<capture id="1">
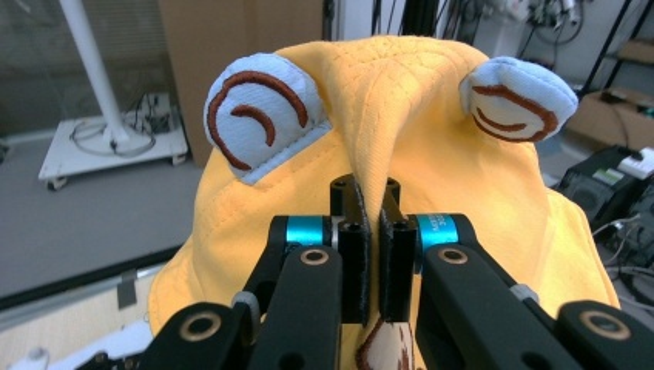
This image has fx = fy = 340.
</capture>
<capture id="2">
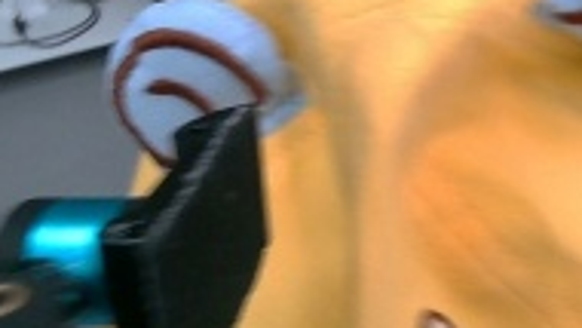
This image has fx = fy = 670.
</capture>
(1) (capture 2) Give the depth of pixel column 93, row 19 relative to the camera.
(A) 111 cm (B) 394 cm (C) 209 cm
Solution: (C) 209 cm
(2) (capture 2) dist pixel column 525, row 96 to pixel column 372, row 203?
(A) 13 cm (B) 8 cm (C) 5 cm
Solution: (C) 5 cm
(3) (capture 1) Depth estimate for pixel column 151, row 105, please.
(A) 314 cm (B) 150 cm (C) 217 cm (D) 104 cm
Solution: (C) 217 cm
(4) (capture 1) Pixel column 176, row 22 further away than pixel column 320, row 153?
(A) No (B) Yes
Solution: (B) Yes
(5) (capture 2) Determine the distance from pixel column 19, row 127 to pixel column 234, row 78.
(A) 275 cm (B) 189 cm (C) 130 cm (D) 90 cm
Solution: (B) 189 cm
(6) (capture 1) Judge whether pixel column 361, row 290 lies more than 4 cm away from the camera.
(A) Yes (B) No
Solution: (A) Yes
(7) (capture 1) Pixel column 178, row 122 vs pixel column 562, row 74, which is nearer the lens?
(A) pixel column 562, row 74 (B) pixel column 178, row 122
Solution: (B) pixel column 178, row 122
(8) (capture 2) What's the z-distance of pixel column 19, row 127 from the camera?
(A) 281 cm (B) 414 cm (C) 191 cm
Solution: (C) 191 cm
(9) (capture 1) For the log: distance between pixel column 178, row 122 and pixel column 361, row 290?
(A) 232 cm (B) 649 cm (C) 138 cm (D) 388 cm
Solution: (A) 232 cm
